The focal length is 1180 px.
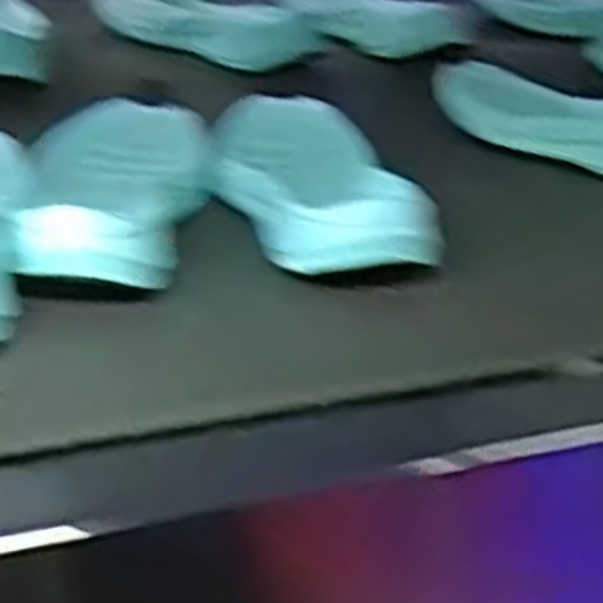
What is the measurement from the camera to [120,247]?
50.1cm

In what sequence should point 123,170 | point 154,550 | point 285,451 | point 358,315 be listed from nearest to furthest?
point 285,451 → point 358,315 → point 123,170 → point 154,550

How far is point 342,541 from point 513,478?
12.8 cm

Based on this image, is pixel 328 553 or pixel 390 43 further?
pixel 390 43

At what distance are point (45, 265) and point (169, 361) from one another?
71mm

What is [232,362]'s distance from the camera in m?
0.470

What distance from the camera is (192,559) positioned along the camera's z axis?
725mm

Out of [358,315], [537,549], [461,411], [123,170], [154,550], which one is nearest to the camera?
[461,411]

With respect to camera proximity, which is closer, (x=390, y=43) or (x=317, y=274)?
(x=317, y=274)

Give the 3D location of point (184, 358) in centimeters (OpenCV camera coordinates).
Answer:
(-4.6, 2.2, 46.1)

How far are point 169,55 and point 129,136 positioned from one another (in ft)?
0.897

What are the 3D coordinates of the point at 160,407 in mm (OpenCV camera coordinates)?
(-52, 39, 430)

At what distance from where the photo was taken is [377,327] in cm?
52.9

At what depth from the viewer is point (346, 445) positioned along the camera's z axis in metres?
0.415

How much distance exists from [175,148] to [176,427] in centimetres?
24.3

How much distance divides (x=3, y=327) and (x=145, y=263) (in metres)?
0.074

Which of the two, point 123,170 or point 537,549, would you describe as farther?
point 537,549

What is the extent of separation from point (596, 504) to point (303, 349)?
1.286 ft

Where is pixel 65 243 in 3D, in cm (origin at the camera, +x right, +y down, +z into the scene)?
(-9.7, -2.4, 48.6)

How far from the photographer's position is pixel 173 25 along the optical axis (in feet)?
2.976

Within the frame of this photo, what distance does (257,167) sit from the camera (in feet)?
2.077

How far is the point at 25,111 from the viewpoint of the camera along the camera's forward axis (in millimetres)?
807

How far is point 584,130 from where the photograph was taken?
0.702m
